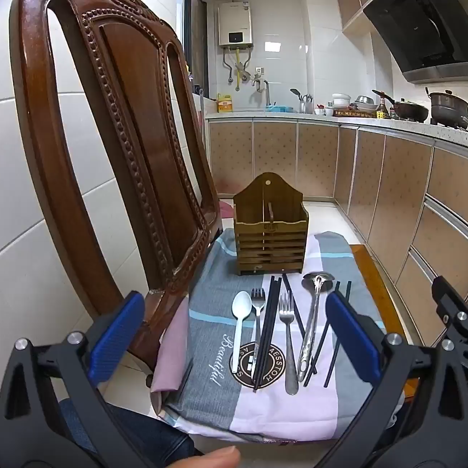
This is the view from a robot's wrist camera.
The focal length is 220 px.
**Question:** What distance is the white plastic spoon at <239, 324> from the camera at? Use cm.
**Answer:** Estimated at 34.8 centimetres.

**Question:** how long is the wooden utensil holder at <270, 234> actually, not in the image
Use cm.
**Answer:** Somewhere around 21.3 centimetres.

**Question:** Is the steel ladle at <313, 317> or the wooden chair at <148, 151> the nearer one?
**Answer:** The wooden chair is closer.

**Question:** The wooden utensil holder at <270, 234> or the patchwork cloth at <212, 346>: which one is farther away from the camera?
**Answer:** The wooden utensil holder, it's more distant.

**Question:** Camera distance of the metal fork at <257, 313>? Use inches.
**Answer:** Looks like 14.5 inches.

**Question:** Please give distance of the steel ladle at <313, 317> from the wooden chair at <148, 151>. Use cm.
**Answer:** Around 37.6 centimetres.

